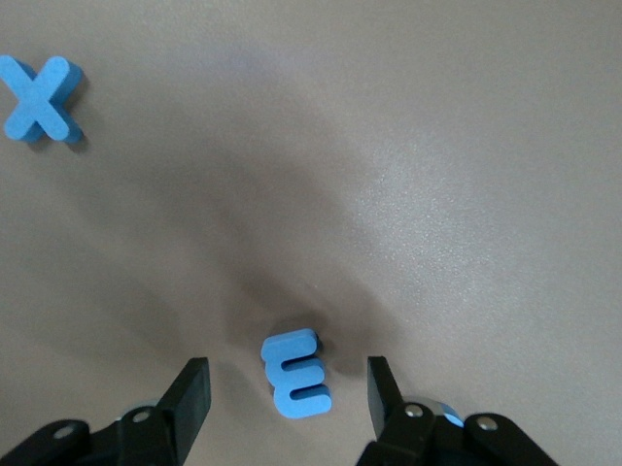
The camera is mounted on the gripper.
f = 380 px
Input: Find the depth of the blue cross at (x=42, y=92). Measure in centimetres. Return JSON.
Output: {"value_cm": 14.4}
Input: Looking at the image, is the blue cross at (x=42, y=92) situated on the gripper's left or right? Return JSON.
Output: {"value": "left"}
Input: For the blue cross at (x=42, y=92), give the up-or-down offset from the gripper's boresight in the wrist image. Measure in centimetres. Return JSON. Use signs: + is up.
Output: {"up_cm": 11.6}
